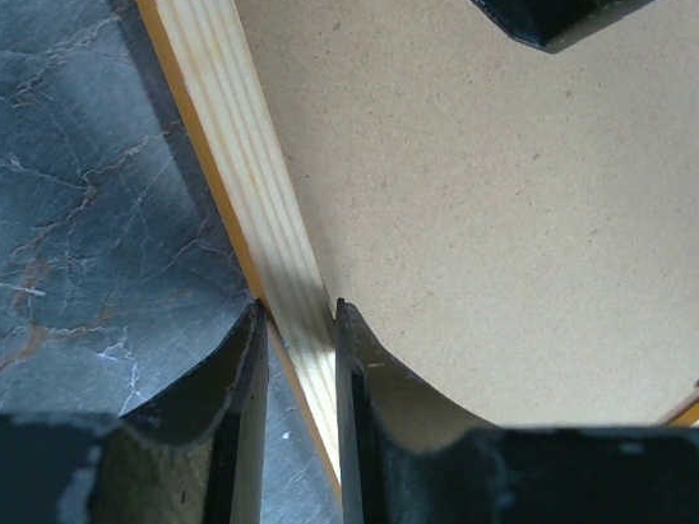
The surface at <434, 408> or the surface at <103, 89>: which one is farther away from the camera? The surface at <103, 89>.
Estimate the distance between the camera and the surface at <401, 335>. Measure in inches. About 7.1 inches.
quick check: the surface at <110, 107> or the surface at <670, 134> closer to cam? The surface at <110, 107>.
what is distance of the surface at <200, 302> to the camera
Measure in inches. About 5.7 inches.
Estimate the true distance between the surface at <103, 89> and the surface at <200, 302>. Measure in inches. About 2.3 inches.
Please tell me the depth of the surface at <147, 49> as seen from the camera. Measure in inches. About 4.5 inches.
